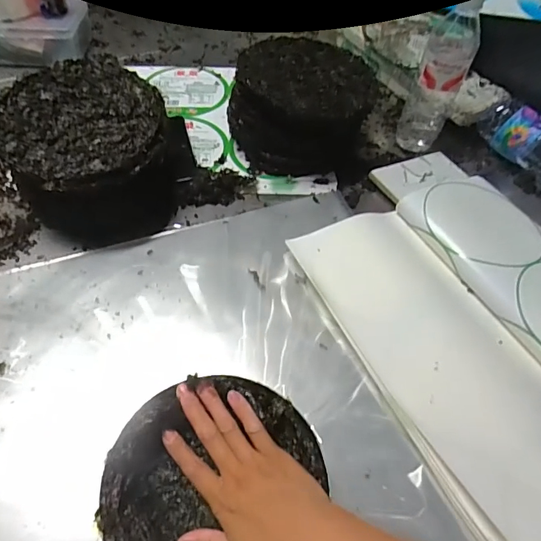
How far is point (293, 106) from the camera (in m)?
0.603
